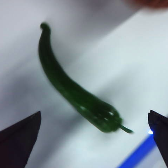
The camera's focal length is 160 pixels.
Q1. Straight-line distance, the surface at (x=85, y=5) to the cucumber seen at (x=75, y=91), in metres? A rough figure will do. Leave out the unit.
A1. 0.13

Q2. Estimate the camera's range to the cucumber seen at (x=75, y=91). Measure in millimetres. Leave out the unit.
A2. 191

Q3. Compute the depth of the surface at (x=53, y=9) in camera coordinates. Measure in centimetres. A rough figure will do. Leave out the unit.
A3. 23

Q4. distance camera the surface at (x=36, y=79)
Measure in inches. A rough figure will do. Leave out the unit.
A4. 8

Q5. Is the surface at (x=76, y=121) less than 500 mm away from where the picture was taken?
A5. yep

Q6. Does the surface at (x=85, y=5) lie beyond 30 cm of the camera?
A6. nope

